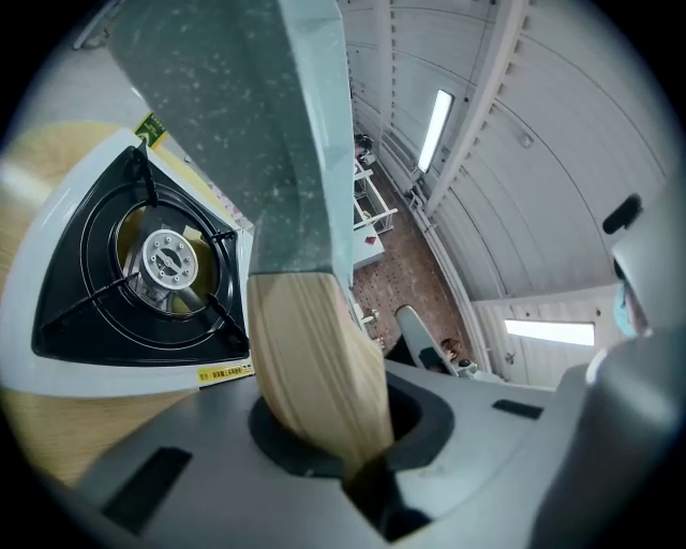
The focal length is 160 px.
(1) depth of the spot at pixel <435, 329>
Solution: 2.67m.
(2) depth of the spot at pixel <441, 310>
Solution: 2.73m.
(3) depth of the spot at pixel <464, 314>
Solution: 2.37m.
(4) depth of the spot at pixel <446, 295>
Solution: 2.77m.
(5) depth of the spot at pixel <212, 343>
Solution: 0.14m.
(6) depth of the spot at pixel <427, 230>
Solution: 2.81m.
